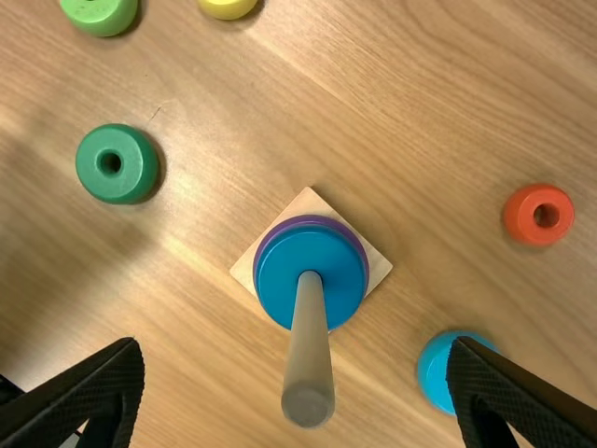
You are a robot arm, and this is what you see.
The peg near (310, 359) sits 10 cm from the camera.
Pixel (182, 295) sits 28 cm from the camera.
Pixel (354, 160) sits 27 cm from the camera.
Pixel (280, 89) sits 26 cm from the camera.
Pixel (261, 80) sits 26 cm from the camera.
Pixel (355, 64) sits 26 cm from the camera.
